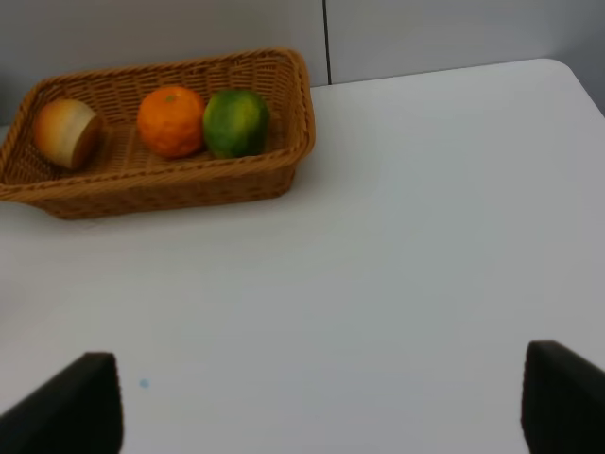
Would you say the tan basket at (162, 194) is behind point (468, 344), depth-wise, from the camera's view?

Yes

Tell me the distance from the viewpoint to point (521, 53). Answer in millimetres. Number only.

678

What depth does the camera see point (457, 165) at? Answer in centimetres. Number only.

56.4

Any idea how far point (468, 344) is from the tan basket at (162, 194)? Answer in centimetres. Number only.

30.1

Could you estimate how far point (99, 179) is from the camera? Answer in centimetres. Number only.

50.6

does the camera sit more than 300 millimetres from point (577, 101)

Yes

